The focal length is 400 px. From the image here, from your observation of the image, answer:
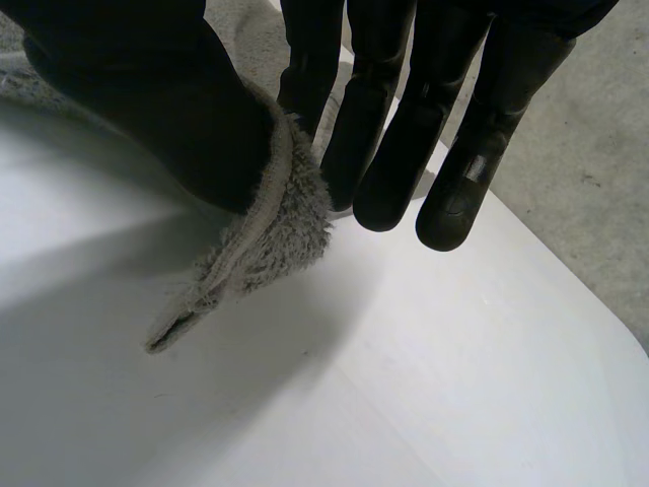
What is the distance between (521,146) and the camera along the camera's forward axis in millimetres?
602

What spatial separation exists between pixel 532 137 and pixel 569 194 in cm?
10.1

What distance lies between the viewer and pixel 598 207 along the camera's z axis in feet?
1.898

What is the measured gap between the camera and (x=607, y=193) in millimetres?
568

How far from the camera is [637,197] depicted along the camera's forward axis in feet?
1.817

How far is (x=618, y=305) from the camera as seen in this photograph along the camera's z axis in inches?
23.78

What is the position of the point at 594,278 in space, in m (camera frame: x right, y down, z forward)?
(0.421, 0.059, 0.608)

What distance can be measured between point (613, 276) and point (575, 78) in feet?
0.971

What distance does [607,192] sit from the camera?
1.863 ft

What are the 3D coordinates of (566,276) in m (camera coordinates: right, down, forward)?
(0.356, 0.053, 0.576)

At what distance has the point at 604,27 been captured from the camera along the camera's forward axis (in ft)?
1.698

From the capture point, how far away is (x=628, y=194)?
55.7cm

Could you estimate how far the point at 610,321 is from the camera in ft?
1.830

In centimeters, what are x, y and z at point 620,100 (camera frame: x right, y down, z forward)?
(40.2, -18.7, 53.2)
